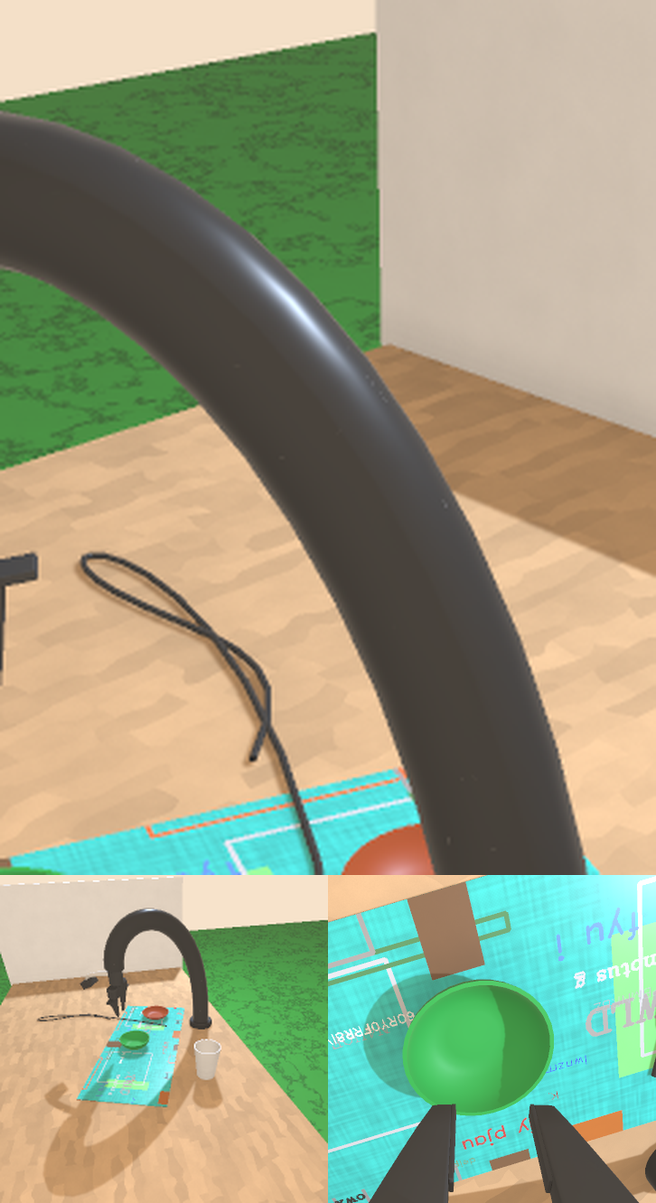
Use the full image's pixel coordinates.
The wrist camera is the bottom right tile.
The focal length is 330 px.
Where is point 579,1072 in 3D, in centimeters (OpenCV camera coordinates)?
(7.7, 2.9, 30.6)

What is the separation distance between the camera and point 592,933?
0.248m

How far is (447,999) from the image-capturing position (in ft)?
0.766

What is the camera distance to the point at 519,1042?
267 millimetres

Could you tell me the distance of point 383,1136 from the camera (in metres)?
0.291

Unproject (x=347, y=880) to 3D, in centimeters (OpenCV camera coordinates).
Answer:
(-9.1, -9.9, 19.7)

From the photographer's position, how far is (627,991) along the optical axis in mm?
278

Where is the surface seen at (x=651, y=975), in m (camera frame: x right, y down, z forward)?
(0.125, -0.051, 0.276)

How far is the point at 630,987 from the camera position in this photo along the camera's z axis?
0.277 m

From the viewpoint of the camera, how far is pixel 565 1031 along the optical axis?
0.282 meters

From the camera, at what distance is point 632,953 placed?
0.263 m

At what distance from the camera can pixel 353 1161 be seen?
296 mm
